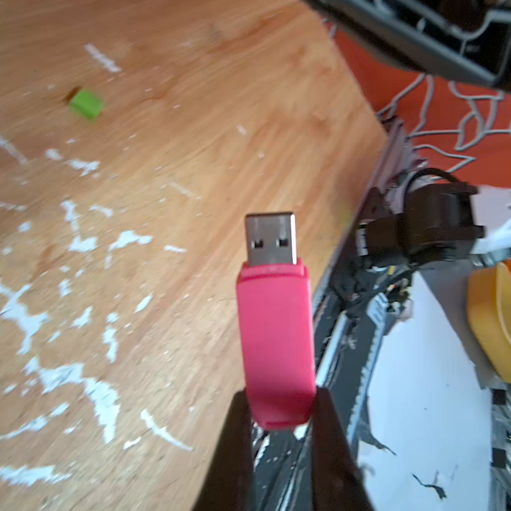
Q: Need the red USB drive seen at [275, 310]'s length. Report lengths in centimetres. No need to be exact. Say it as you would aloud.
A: five centimetres
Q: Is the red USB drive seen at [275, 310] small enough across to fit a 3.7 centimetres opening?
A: yes
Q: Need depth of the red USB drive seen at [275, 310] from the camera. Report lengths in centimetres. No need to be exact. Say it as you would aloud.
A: eight centimetres
